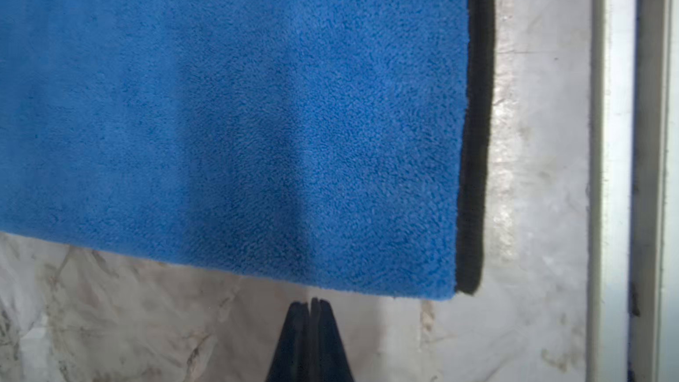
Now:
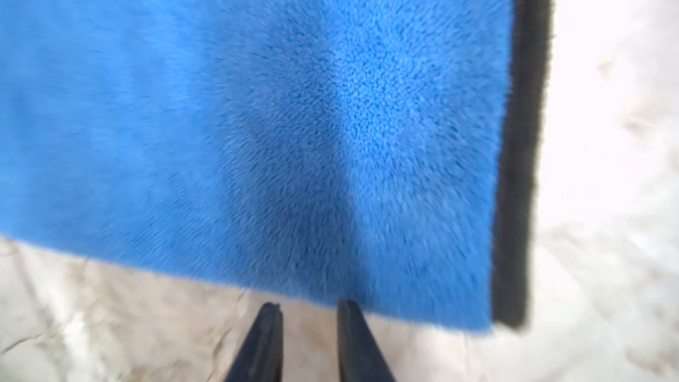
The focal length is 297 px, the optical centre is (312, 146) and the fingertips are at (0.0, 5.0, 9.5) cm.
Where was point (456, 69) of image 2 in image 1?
[428, 91]
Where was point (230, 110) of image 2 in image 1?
[243, 112]
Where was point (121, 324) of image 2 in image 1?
[91, 330]
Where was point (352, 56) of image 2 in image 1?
[350, 77]
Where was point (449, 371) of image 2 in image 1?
[407, 373]
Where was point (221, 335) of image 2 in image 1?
[199, 341]
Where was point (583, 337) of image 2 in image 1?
[511, 341]
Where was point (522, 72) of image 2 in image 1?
[475, 94]
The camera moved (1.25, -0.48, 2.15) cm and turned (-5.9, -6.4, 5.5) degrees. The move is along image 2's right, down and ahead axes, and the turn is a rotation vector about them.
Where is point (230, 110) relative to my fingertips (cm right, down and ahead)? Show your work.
Same point in image 1: (243, 112)
Lens distortion: small
Without the rotation = (243, 112) rotated by (5.9, 6.4, -5.5) degrees = (272, 87)
Disparity in x = 272 - 230 = 42 px
Pixels from centre = 272 - 312 = -40 px
Depth = (focal length * move right - pixels from centre * move ahead) / disparity = (297 * 1.25 - (-40) * 2.15) / 42 = (371.25 - (-86)) / 42 = 457.25 / 42 = 10.9 cm
Right of the camera = (x - centre x) * depth / focal length = (230 - 312) * 10.9 / 297 = -3.0 cm
Down from the camera = (y - centre y) * depth / focal length = (110 - 146) * 10.9 / 297 = -1.3 cm
From the fingertips = (right, down, depth) - fingertips = (-3.0, -1.3, 10.9) - (0.0, 5.0, 9.5) = (-3.0, -6.3, 1.4) cm
Between the fingers? no
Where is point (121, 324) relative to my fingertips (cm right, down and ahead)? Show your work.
Same point in image 1: (91, 330)
Lens distortion: small
Without the rotation = (91, 330) rotated by (5.9, 6.4, -5.5) degrees = (164, 296)
Disparity in x = 164 - 121 = 43 px
Pixels from centre = 164 - 312 = -148 px
Depth = (focal length * move right - pixels from centre * move ahead) / disparity = (297 * 1.25 - (-148) * 2.15) / 43 = (371.25 - (-318.2)) / 43 = 689.45 / 43 = 16.0 cm
Right of the camera ~ -10.3 cm
Down from the camera ~ 9.0 cm
From the fingertips = (right, down, depth) - fingertips = (-10.3, 9.0, 16.0) - (0.0, 5.0, 9.5) = (-10.3, 4.0, 6.5) cm
Between the fingers? no
